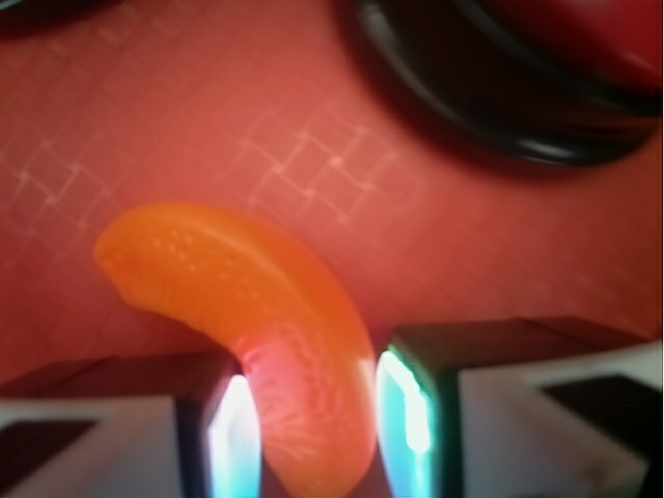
1. If I'm looking through this camera, how far away is the small glossy orange crescent segment at <259, 343>?
I'd say 2.6 inches.
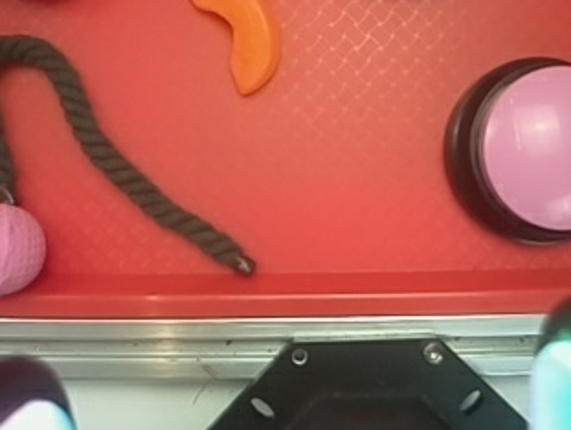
2. If I'm looking through this camera, how far away is point <320, 370>?
I'd say 10.6 inches.
